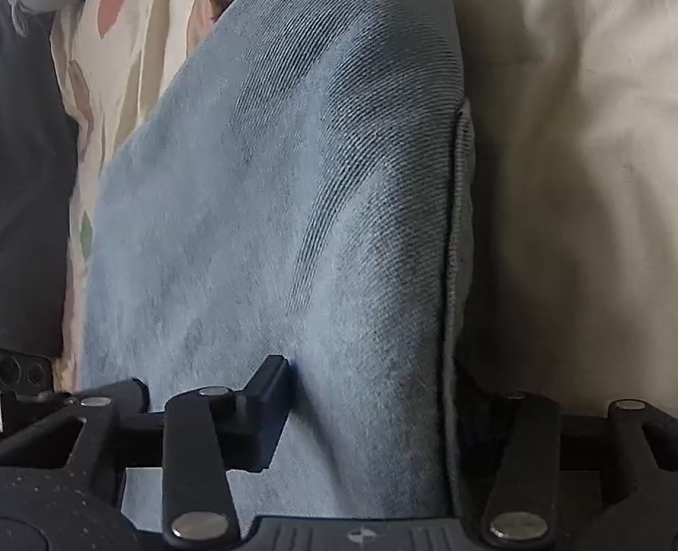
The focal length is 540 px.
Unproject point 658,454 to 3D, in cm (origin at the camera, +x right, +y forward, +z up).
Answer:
(5.1, 7.3, -3.0)

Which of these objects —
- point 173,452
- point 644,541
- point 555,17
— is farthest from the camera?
point 555,17

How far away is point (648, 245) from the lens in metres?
0.10

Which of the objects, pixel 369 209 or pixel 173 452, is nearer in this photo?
pixel 173 452

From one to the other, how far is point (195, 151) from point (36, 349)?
81.8 cm

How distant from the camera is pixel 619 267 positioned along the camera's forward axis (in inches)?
4.36

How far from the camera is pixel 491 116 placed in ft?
0.47

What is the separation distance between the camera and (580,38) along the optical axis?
118 millimetres

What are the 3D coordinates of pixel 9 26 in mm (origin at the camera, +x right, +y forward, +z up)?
(-515, 651, 370)

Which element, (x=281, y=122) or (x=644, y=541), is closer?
(x=644, y=541)

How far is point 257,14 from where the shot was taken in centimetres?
14.0

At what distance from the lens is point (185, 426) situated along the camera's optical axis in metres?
0.08

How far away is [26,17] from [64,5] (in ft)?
0.25

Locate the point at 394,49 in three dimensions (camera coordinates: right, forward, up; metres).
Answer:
(0.011, 0.107, 0.048)

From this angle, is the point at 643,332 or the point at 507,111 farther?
the point at 507,111

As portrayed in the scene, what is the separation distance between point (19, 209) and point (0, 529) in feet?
2.78

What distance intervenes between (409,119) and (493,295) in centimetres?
6.0

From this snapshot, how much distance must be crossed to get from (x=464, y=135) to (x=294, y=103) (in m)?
0.04

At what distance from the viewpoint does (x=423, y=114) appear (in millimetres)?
101

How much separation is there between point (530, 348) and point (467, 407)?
4.3 cm

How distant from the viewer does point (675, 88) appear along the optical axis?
0.10 m

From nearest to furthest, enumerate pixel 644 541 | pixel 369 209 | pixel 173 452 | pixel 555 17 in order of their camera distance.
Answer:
pixel 644 541
pixel 173 452
pixel 369 209
pixel 555 17

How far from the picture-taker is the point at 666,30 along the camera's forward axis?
0.10 meters
